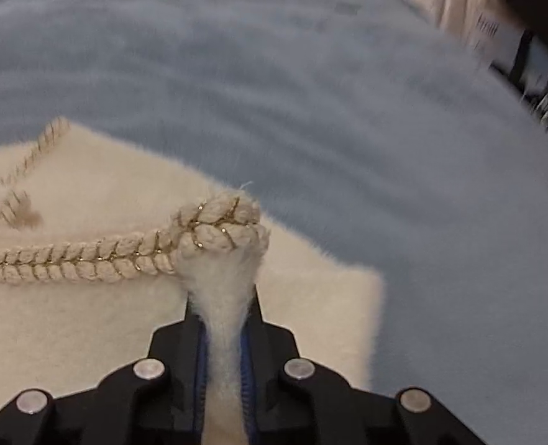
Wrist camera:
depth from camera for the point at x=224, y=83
about 37.7 cm

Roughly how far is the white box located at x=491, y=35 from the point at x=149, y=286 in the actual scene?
about 117.4 cm

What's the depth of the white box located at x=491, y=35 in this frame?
about 90.1 cm

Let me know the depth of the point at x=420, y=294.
about 23.1 cm

